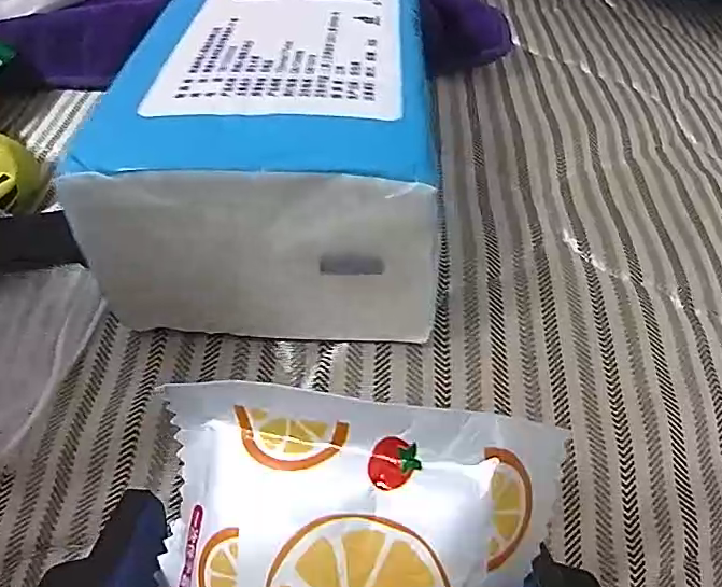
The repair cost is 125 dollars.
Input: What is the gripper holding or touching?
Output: A white packet with fruit prints
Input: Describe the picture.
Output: A blue and white tissue pack rests on striped fabric behind a fruit-printed white packet between dark gripper tips, with a purple item and a yellow object near the edges.
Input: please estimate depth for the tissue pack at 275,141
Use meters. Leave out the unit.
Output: 0.144
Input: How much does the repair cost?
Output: The repair costs 125 dollars.
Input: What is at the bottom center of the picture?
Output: It is a small white packet printed with fruit pictures.
